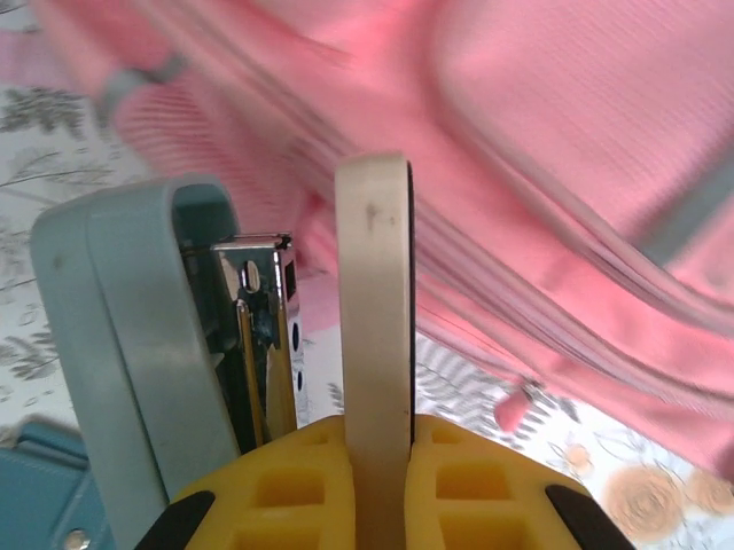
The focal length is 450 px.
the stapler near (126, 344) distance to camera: 8 centimetres
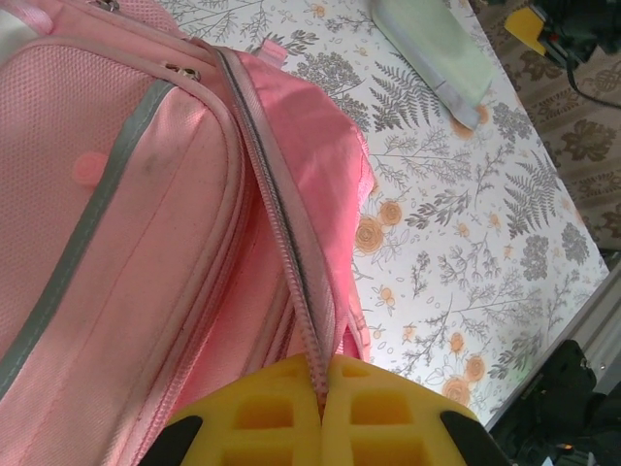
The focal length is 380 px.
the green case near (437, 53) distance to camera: 43 centimetres
